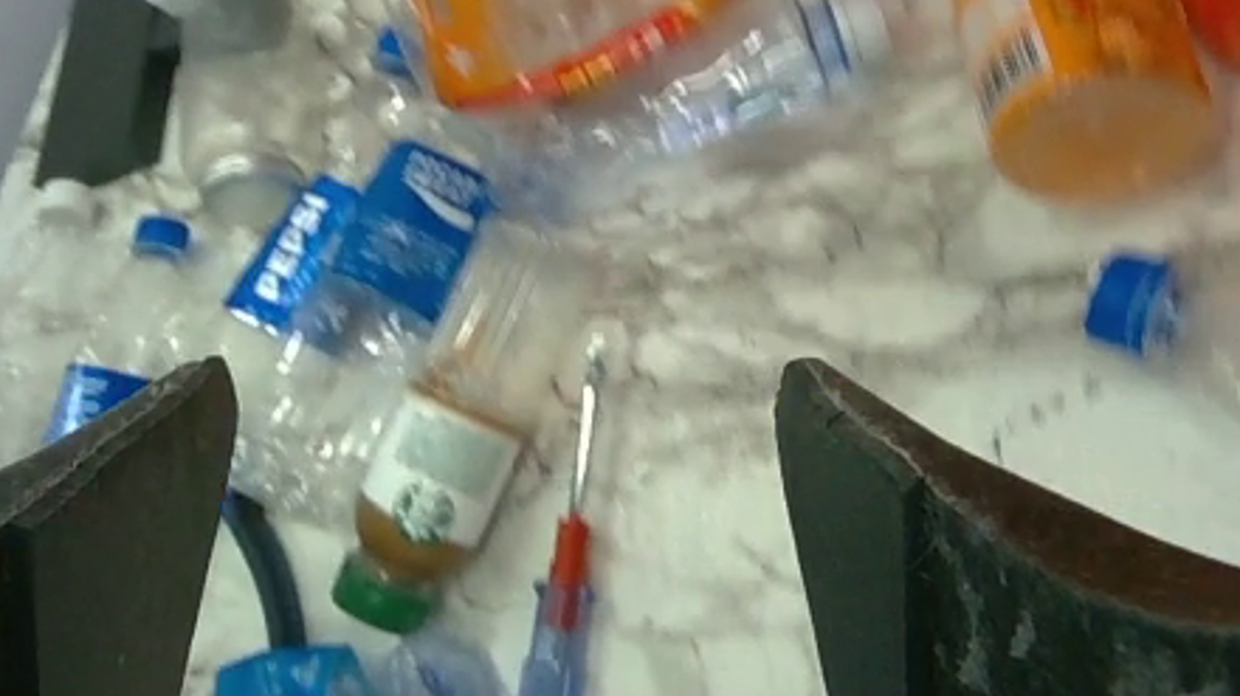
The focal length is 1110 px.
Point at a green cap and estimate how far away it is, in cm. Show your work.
Pixel: (387, 604)
Endpoints: (339, 576), (428, 620)
Apparent size = √((428 - 339)² + (620 - 576)²) = 99 px
True size ≈ 3.9 cm
Distance from the camera = focal length × true size / apparent size = 1110 × 3.9 / 99 = 43.7 cm
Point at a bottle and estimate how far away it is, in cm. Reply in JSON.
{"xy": [1077, 40], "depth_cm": 32.3}
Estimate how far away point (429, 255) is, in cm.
47.6
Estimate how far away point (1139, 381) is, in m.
0.347
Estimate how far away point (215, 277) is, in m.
0.623
